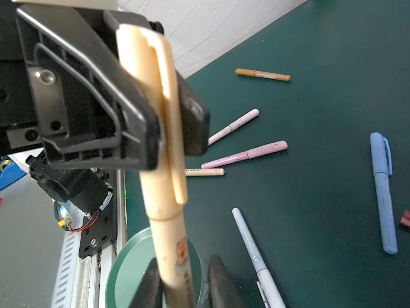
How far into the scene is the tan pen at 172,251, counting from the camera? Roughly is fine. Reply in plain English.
The estimated depth of the tan pen at 172,251 from the camera is 7 centimetres.
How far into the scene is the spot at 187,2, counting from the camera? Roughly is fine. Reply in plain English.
The estimated depth of the spot at 187,2 from the camera is 58 centimetres.
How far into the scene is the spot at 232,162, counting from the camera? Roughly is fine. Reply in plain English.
The estimated depth of the spot at 232,162 from the camera is 37 centimetres.
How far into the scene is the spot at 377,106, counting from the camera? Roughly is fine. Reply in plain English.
The estimated depth of the spot at 377,106 from the camera is 34 centimetres.
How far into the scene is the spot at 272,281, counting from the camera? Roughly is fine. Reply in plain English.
The estimated depth of the spot at 272,281 from the camera is 24 centimetres.
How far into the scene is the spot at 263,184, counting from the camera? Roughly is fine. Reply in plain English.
The estimated depth of the spot at 263,184 from the camera is 33 centimetres.
